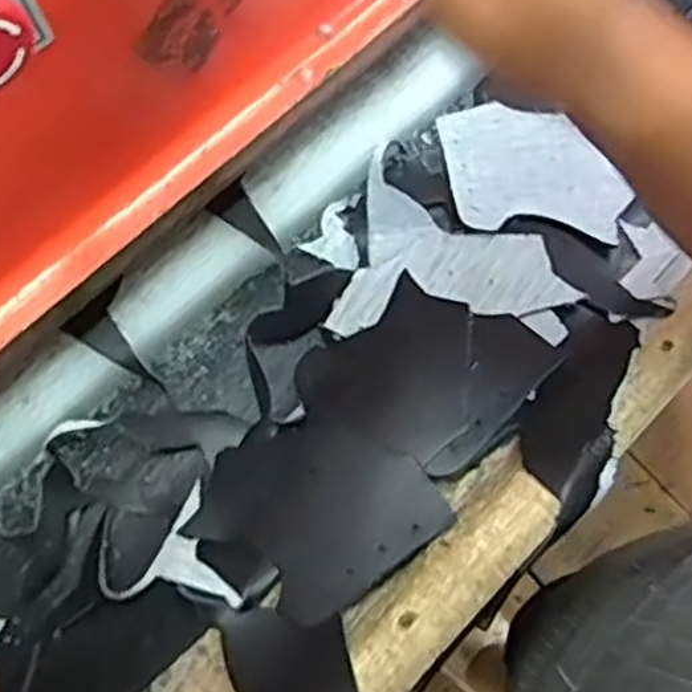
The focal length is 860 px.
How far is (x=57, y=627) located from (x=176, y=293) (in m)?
0.192

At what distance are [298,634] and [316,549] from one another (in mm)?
42

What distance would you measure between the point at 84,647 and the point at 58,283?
193 millimetres

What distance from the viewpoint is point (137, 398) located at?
0.517 m

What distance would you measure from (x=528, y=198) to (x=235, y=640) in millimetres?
306

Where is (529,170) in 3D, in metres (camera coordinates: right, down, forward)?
(0.116, -0.111, 0.536)

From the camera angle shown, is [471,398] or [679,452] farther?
[679,452]

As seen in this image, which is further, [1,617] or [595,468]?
[1,617]

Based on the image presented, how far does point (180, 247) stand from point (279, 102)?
102 millimetres

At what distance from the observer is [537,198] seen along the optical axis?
526 mm

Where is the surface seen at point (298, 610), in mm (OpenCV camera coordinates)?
(-24, 135, 445)

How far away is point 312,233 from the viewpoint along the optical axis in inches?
21.46

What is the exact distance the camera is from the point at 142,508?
1.607 ft

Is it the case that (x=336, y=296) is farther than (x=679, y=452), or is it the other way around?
(x=679, y=452)

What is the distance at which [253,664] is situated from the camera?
0.438m

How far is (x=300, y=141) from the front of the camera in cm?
52.6

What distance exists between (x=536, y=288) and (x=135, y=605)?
0.933ft

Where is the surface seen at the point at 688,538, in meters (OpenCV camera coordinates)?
(0.238, 0.133, 0.597)

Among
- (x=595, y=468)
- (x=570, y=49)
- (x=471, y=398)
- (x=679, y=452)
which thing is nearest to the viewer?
(x=570, y=49)

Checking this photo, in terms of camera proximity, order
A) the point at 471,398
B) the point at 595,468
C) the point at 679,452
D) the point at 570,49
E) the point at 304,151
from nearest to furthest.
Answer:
the point at 570,49
the point at 595,468
the point at 471,398
the point at 304,151
the point at 679,452

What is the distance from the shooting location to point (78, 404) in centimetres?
48.2

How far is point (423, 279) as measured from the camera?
20.45 inches

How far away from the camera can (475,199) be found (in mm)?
535
